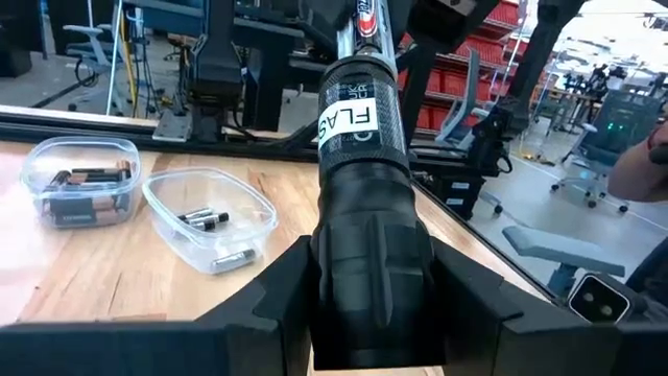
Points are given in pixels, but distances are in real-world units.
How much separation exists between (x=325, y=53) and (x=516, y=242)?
0.776 metres

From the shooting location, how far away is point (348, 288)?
7.7cm

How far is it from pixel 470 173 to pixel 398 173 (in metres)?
0.716

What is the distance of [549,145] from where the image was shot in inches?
172.18

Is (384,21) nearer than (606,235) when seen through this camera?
Yes

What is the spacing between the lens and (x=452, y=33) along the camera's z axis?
0.717 feet

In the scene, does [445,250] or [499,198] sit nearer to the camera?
[445,250]

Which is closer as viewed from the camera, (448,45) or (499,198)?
(448,45)

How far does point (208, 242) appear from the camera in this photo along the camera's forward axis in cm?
33.4

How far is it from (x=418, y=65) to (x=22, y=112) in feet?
2.168

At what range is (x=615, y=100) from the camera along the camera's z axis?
3.323 m

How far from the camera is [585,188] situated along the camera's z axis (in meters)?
3.584

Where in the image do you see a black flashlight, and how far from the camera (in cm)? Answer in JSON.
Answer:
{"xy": [367, 198], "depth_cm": 8.9}

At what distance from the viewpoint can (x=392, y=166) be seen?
98 millimetres

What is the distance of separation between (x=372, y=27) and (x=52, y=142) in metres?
0.430

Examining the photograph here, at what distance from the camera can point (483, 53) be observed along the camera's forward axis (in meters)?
2.953

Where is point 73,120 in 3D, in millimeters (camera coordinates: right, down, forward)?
(-423, -113, 537)

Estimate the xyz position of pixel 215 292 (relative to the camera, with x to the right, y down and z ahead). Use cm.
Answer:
(-10.3, 8.6, 28.6)
